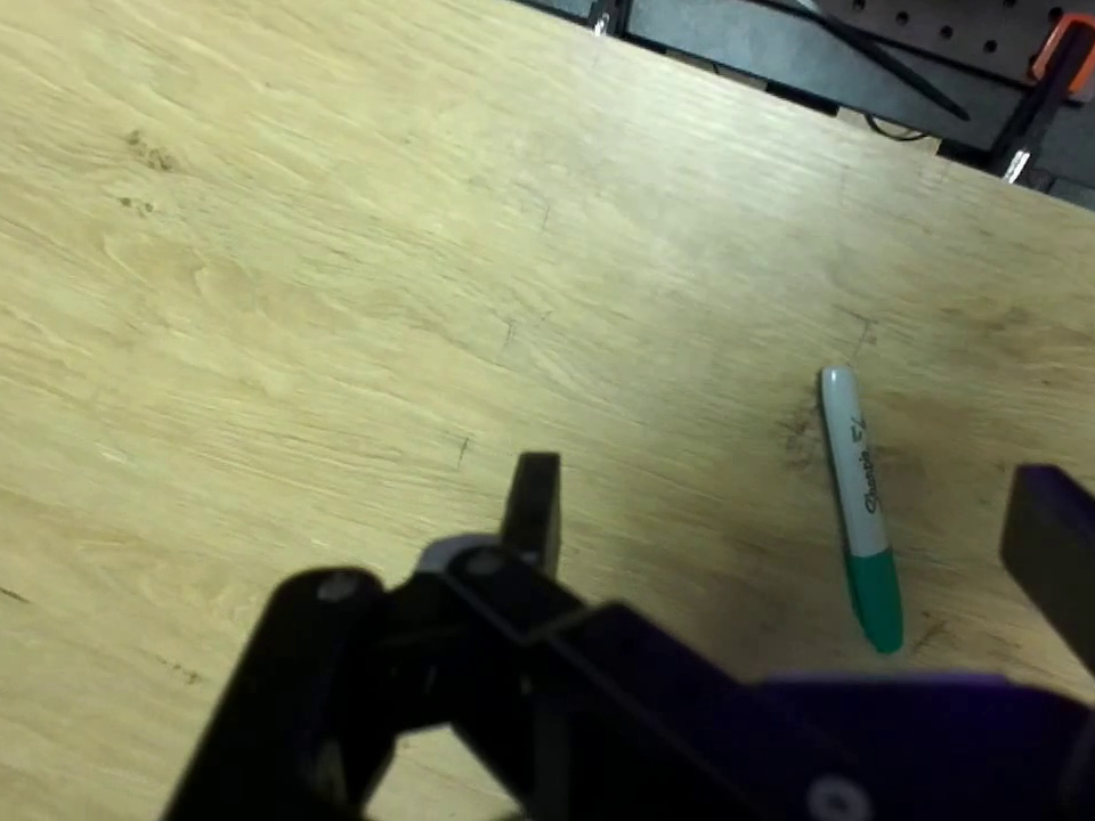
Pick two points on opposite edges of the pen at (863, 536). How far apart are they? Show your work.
Actual size ~ 13.6 cm
Edge pixels: (829, 367), (887, 652)
Size in the image = sqrt((887 - 829)**2 + (652 - 367)**2) = 291 px
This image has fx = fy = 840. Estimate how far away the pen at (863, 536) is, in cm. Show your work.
Distance = focal length * actual size / size in the image = 840 * 13.6 / 291 = 39.3 cm
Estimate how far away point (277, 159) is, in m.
0.389
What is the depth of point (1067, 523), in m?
0.137
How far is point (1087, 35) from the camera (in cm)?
45.1
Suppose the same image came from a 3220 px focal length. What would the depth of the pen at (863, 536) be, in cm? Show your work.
Distance = focal length * actual size / size in the image = 3220 * 13.6 / 291 = 150.5 cm
